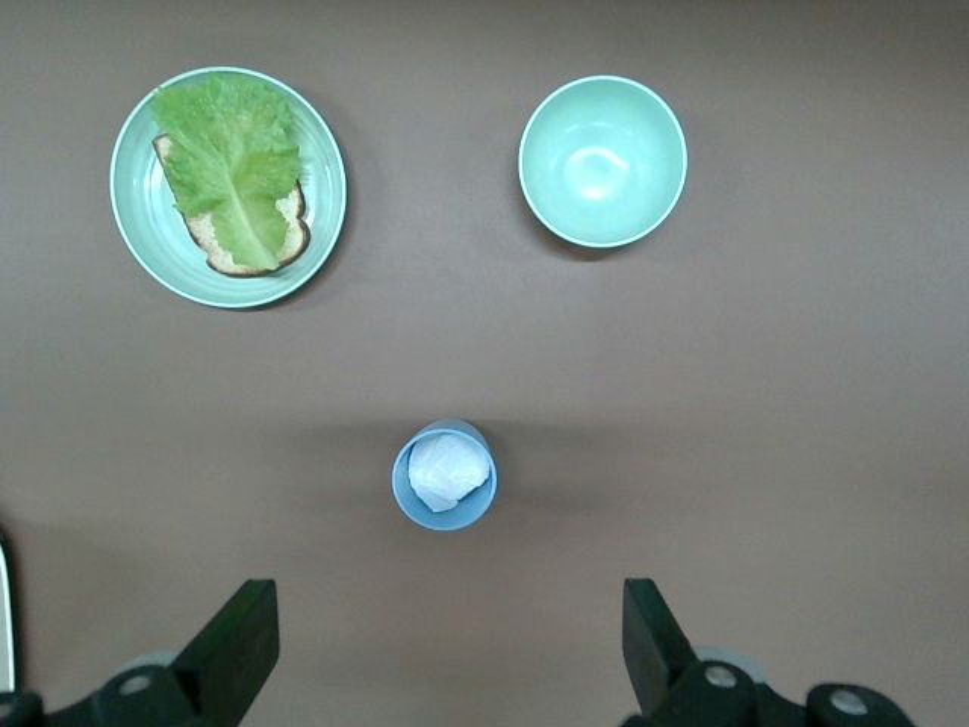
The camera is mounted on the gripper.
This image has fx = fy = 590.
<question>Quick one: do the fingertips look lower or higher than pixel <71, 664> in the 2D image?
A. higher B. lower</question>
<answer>A.</answer>
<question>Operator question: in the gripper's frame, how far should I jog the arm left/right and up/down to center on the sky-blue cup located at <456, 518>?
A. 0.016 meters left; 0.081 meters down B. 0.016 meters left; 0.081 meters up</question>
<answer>A.</answer>
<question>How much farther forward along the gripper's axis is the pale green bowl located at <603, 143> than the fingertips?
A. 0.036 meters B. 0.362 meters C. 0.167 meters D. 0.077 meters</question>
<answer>B.</answer>
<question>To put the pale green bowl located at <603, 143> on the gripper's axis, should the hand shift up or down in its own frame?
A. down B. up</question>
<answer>B.</answer>
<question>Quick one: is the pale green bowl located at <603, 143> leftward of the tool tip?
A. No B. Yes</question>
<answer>A.</answer>
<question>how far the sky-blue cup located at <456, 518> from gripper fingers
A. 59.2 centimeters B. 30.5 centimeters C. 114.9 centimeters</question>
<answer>B.</answer>
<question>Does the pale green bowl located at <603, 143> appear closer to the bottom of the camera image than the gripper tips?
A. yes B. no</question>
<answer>B.</answer>
